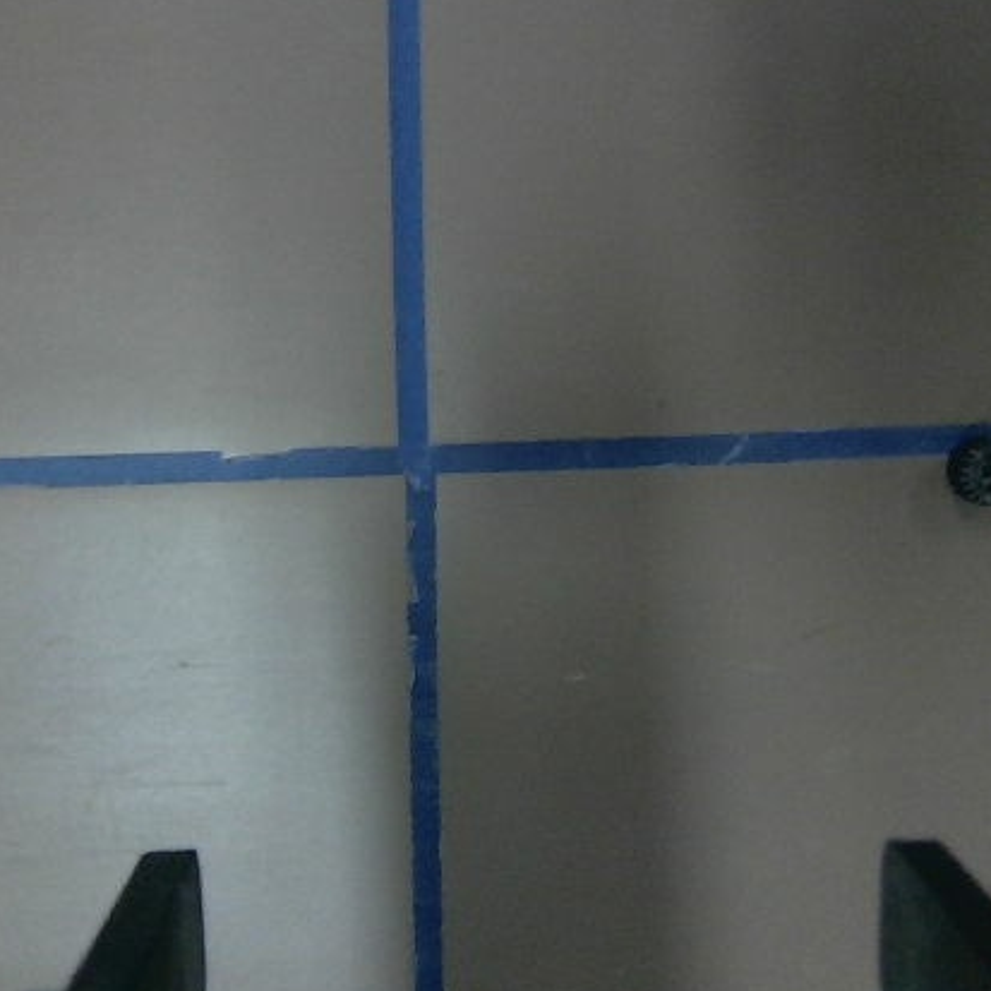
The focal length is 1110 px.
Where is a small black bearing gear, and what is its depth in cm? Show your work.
Pixel: (987, 466)
Edges: (985, 435), (985, 505)
Span in pixels = 505 - 435 = 70 px
Physical span: about 2.3 cm
Depth = focal length * physical span / span in pixels = 1110 * 2.3 / 70 = 36.5 cm
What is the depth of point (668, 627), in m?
0.369
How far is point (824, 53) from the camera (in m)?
0.350
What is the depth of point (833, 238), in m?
0.356
